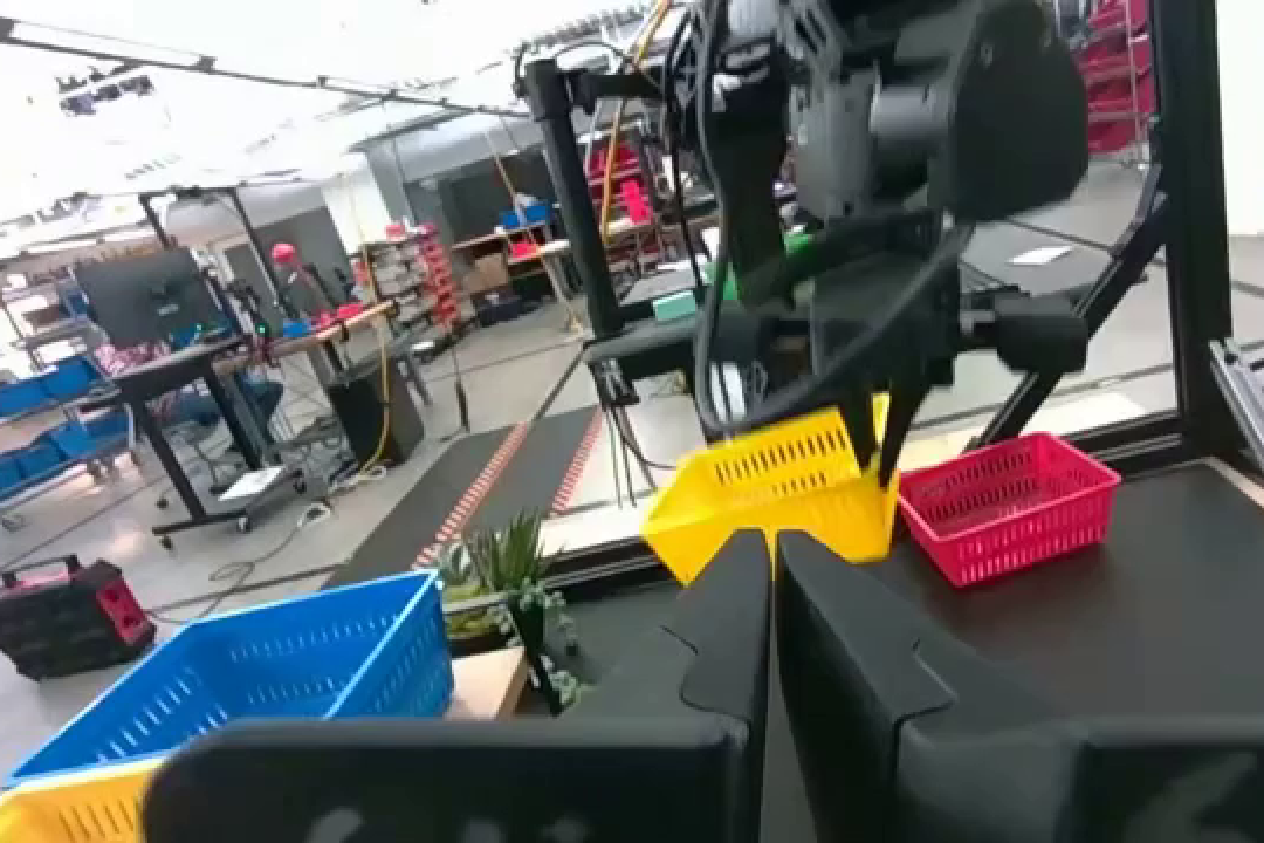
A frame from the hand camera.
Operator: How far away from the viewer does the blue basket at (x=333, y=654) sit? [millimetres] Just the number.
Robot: 391
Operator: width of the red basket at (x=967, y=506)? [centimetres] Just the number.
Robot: 15.9
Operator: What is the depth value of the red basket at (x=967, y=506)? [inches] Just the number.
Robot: 26.8
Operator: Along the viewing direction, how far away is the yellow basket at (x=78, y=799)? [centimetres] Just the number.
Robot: 28.5
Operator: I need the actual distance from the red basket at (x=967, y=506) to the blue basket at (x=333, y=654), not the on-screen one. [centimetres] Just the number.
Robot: 52.1
